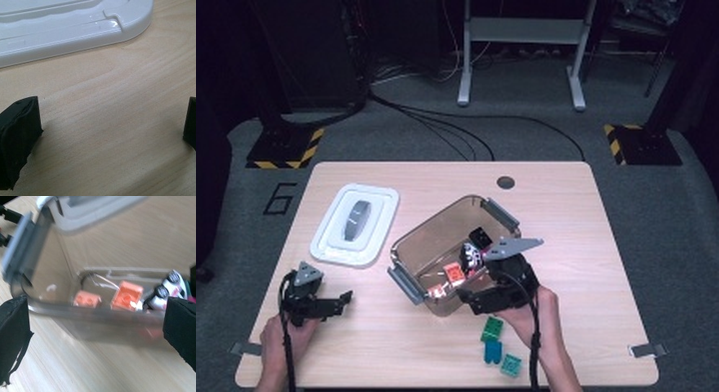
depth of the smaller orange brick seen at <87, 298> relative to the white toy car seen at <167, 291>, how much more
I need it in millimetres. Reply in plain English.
Depth-wise, the smaller orange brick seen at <87, 298> exceeds the white toy car seen at <167, 291> by 34 millimetres.
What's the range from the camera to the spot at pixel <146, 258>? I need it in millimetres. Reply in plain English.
The distance from the camera to the spot at pixel <146, 258> comes out to 316 millimetres.
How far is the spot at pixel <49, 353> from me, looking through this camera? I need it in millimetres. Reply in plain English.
The spot at pixel <49, 353> sits 238 millimetres from the camera.
